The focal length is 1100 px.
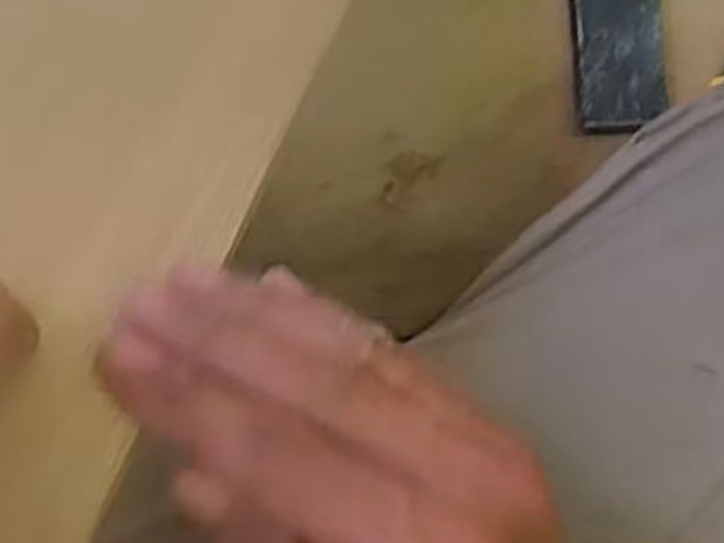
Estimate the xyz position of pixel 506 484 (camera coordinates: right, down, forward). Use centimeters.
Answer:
(3.6, 5.2, 27.3)

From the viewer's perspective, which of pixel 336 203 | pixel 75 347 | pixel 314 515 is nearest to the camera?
pixel 314 515

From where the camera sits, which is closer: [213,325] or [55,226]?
[213,325]

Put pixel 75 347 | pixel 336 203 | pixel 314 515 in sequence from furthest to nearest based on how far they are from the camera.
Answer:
pixel 336 203 → pixel 75 347 → pixel 314 515

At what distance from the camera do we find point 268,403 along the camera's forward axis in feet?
0.911

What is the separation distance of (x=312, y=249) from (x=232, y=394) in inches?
17.01

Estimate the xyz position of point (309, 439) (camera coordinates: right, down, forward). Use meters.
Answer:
(-0.012, 0.040, 0.270)

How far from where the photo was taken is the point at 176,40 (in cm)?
40.9

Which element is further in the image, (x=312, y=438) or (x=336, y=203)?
(x=336, y=203)

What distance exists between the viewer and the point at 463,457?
10.85 inches

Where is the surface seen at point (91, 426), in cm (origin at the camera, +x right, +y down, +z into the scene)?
(-6.7, 3.8, 28.3)

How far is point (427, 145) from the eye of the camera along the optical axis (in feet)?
2.358

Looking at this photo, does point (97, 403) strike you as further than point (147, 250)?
No

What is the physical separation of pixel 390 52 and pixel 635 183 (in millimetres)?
233

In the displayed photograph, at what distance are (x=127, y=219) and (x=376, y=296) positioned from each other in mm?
389

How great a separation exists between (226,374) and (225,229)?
69 millimetres

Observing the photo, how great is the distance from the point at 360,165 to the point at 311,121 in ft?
0.140

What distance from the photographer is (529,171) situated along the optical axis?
71.8 cm

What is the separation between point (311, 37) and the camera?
42.7 cm

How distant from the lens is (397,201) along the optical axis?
0.715 meters

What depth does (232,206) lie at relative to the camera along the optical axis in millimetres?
349

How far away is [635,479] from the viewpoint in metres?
0.455

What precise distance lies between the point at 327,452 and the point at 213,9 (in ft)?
0.724
